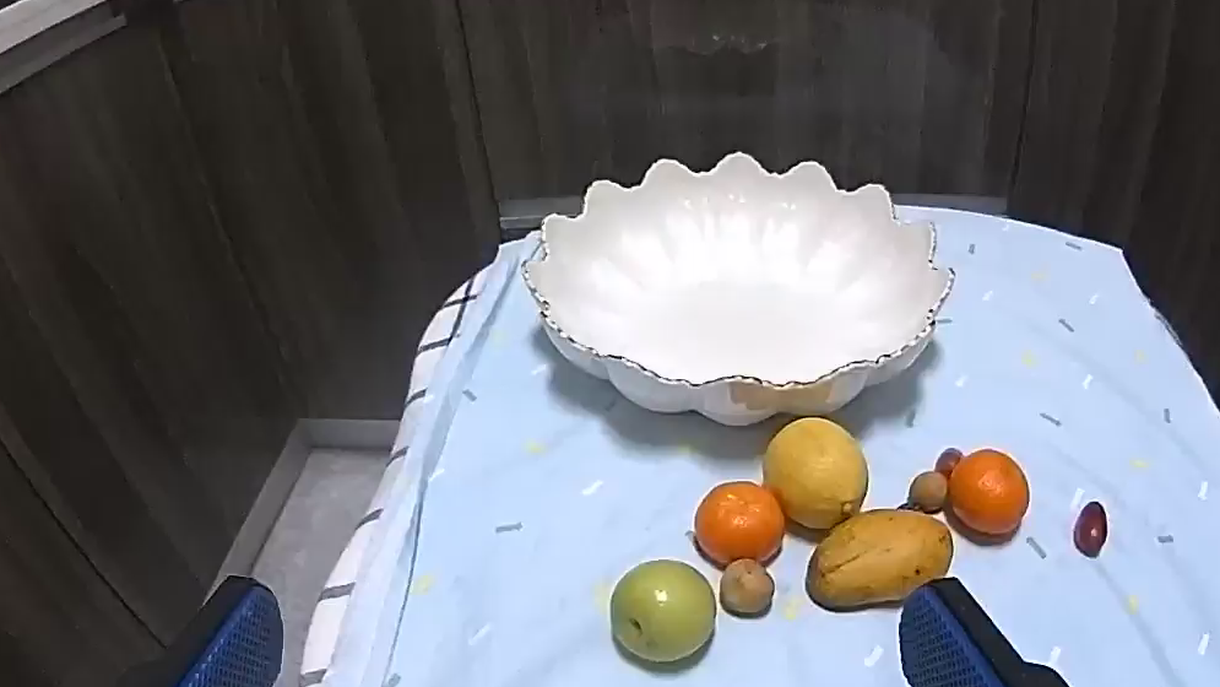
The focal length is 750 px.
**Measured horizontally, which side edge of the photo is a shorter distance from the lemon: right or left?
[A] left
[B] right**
B

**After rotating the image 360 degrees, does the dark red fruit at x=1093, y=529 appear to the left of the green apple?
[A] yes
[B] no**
B

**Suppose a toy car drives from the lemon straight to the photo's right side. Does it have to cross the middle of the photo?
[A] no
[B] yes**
A

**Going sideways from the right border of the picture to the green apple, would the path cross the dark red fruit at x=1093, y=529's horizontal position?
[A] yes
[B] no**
A

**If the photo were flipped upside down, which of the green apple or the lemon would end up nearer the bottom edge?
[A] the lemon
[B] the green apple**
A

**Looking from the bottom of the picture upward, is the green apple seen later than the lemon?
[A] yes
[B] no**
B

